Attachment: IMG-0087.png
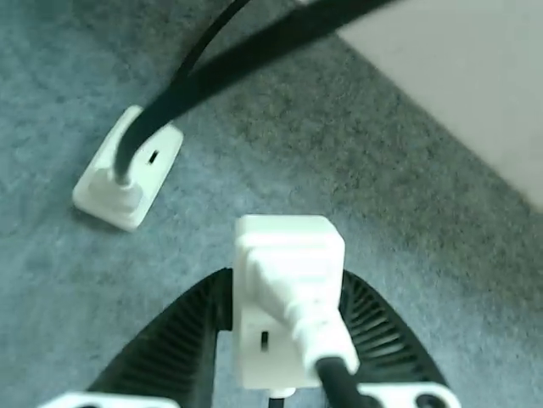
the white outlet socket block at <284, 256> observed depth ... 4.1 inches
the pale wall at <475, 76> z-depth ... 9.1 inches
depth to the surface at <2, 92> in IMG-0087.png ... 6.5 inches
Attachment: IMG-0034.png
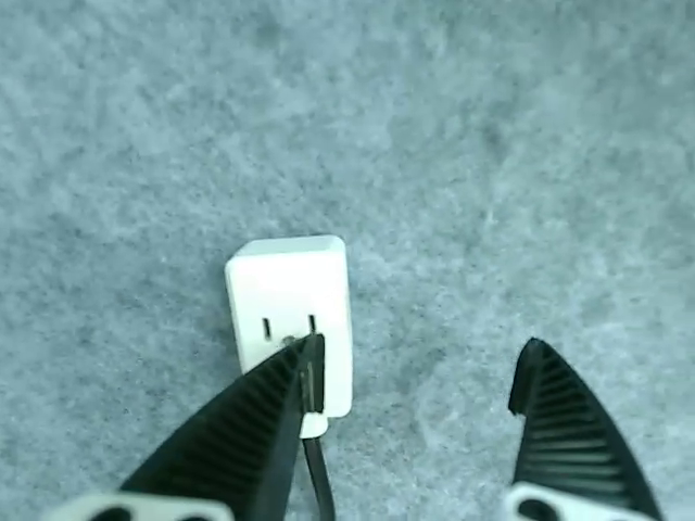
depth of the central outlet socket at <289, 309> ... 5.1 inches
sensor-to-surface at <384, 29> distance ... 4.8 inches
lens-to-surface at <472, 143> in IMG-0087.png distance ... 11.2 inches
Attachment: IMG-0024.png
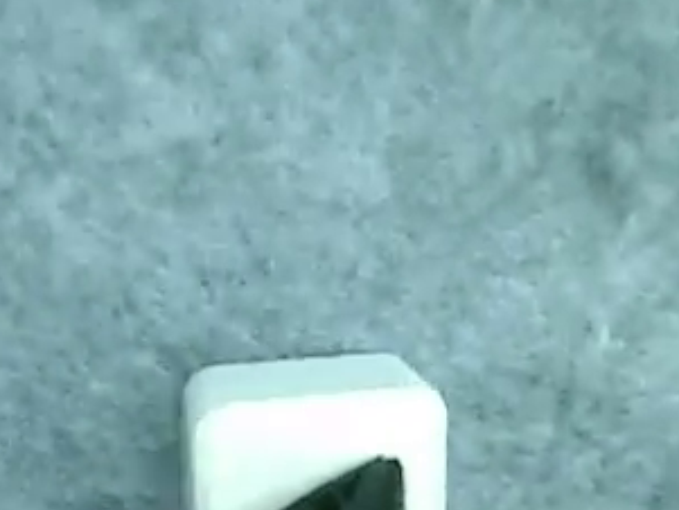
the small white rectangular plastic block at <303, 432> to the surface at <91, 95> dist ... 1.5 inches
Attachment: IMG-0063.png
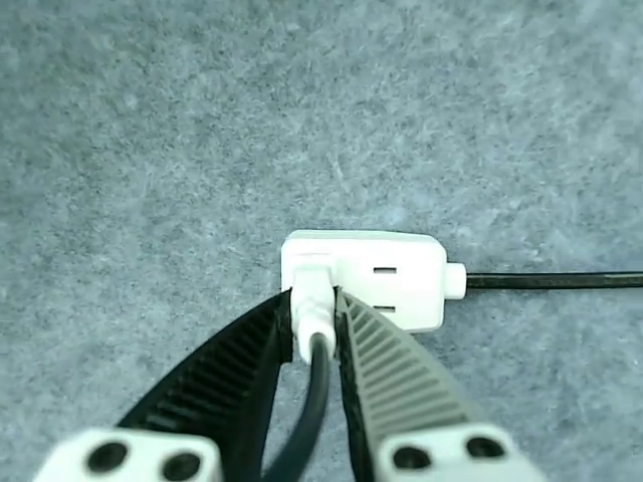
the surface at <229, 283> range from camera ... 6.2 inches
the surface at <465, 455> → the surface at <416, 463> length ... 0.3 inches
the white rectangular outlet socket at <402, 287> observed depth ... 5.6 inches
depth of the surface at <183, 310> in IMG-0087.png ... 3.9 inches
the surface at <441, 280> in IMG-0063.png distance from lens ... 5.5 inches
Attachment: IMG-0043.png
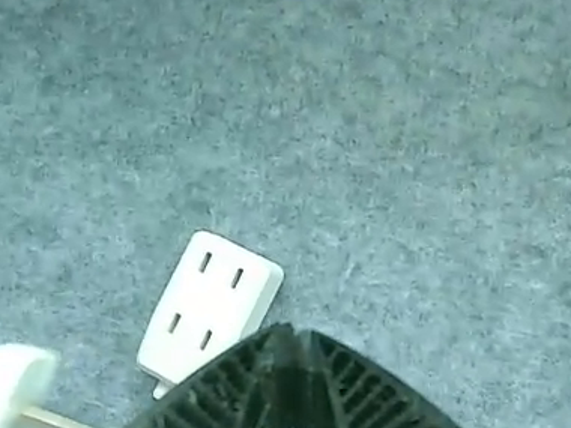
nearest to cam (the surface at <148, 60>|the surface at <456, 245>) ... The surface at <456, 245>
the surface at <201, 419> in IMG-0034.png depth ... 3.6 inches
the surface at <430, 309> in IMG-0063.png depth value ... 5.6 inches
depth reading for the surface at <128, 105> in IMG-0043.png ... 10.8 inches
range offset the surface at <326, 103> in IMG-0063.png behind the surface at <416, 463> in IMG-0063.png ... 2.4 inches
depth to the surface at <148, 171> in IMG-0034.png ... 5.2 inches
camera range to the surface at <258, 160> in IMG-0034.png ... 5.1 inches
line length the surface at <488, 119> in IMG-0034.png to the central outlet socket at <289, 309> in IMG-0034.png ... 2.8 inches
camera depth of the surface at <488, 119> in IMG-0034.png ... 5.1 inches
